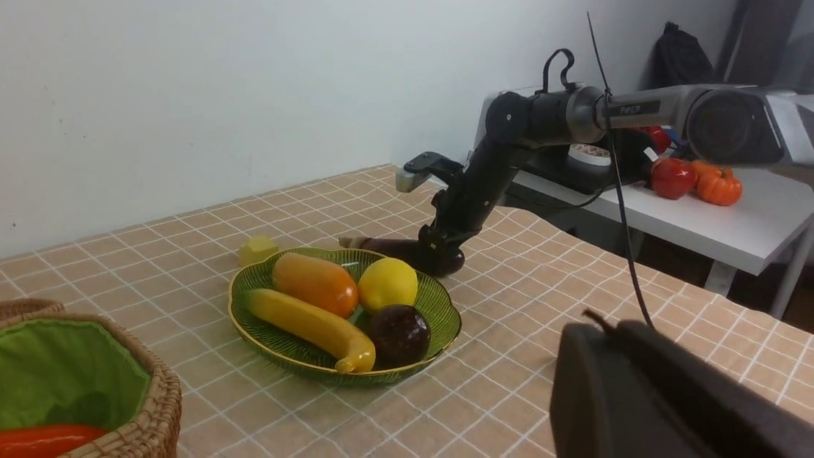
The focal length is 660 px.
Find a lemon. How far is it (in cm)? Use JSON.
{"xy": [389, 277], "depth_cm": 71.5}
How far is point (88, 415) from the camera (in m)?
0.494
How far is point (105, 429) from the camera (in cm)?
48.4
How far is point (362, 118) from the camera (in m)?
1.162
